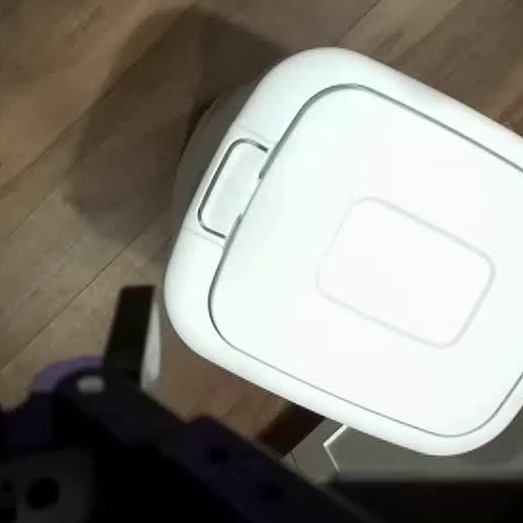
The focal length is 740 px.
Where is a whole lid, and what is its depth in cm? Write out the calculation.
Pixel: (411, 183)
Endpoints: (296, 403), (449, 98)
Size in pixels = √((449 - 296)² + (403 - 98)²) = 341 px
Physical size ≈ 30.8 cm
Depth = focal length · physical size / size in pixels = 740 · 30.8 / 341 = 66.8 cm
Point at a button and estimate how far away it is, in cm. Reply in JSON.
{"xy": [235, 186], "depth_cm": 62.7}
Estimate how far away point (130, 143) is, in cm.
123.4
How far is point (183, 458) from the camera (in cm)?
9.1
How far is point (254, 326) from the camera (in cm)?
64.5
